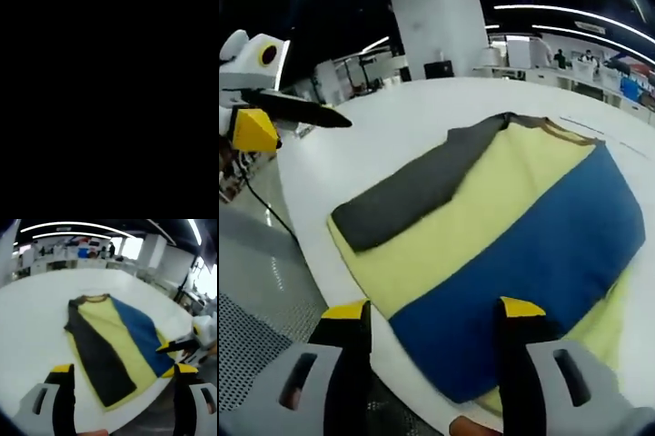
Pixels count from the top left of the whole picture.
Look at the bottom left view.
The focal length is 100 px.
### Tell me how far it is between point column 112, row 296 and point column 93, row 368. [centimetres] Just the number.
39.9

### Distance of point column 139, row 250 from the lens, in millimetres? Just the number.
4305

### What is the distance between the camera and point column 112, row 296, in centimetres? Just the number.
50.5

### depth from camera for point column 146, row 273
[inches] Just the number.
112.2

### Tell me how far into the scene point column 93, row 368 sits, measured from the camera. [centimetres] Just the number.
21.1

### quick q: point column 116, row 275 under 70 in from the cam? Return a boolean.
True

